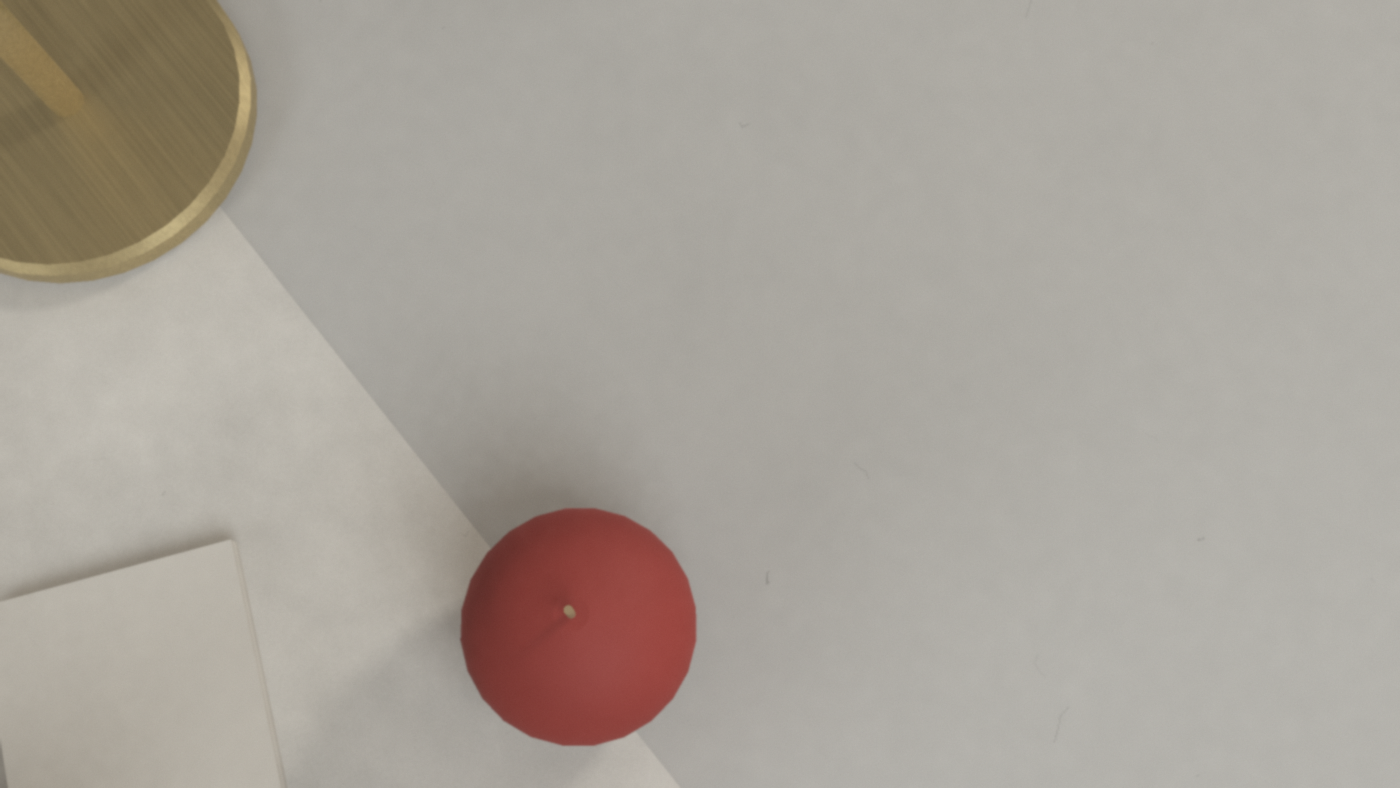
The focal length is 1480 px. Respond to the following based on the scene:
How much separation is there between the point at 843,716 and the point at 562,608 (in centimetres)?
11.3

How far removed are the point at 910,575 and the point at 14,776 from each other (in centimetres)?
29.4

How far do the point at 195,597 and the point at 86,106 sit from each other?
0.587ft

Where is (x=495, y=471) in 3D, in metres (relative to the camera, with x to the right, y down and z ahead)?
(-0.069, 0.026, 0.500)

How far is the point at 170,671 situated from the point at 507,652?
126 millimetres

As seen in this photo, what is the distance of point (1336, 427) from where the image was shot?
0.51m

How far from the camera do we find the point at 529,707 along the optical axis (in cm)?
42.6

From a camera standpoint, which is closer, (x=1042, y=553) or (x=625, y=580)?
(x=625, y=580)

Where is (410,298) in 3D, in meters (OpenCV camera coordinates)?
(-0.101, -0.033, 0.516)

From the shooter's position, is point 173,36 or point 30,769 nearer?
point 30,769

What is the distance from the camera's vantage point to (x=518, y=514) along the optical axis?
0.50 metres

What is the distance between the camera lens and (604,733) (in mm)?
434

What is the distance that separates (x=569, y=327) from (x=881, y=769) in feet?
0.60

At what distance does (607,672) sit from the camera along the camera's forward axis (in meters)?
0.42

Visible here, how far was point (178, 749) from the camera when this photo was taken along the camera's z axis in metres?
0.47

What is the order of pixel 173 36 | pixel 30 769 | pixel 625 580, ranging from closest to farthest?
pixel 625 580 < pixel 30 769 < pixel 173 36

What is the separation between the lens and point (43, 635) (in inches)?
18.77

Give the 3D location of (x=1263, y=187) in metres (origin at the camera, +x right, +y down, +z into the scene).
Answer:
(0.202, -0.074, 0.528)

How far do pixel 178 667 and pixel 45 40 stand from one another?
0.750ft

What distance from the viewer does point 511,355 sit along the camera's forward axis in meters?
0.51

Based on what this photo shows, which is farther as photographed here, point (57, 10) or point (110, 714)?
point (57, 10)

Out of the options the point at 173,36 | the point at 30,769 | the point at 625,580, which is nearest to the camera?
the point at 625,580

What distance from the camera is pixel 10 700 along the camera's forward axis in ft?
1.55
